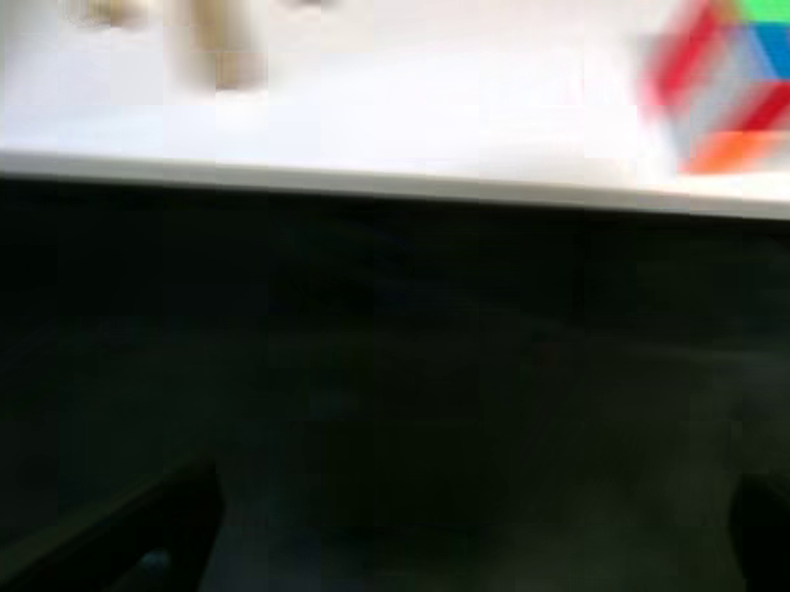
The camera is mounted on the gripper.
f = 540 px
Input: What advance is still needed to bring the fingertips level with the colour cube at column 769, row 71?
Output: Still 4.6 in.
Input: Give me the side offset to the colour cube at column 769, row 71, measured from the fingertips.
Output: Just about 3.6 in right.
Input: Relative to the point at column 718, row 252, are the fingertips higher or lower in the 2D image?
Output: In the 2D image, the fingertips appear lower than the point at column 718, row 252.
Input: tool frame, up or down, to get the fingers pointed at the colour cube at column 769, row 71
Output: The gripper should go up.
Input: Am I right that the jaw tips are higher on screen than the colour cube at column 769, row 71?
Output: No.
